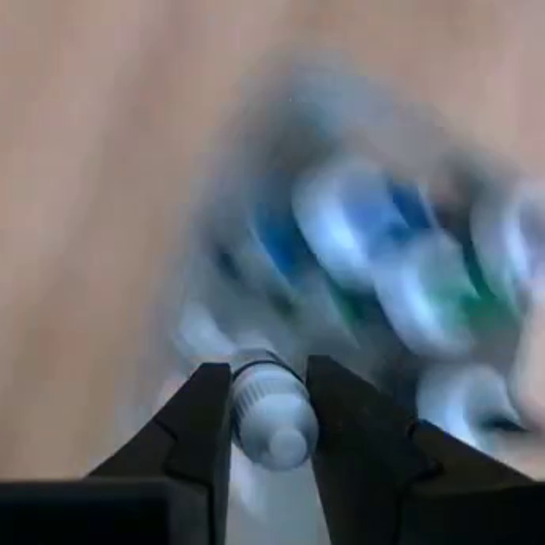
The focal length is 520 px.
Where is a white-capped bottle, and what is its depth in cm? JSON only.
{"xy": [274, 426], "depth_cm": 8.7}
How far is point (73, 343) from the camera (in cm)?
21.9
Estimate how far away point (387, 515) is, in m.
0.064
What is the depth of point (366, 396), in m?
0.084
